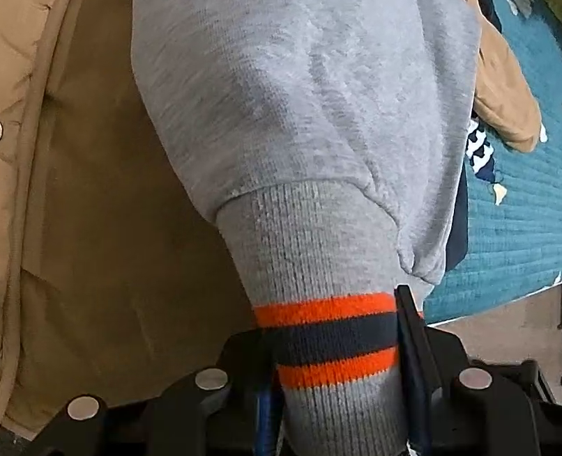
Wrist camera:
In three-dimensional space, how far apart are the teal quilted cover at pixel <545, 187> and pixel <236, 63> (m)? Format: JSON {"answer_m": 0.592}
Where in the image do you see a grey sweatshirt, and how far from the camera (in m)? Format: JSON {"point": [301, 34], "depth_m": 0.118}
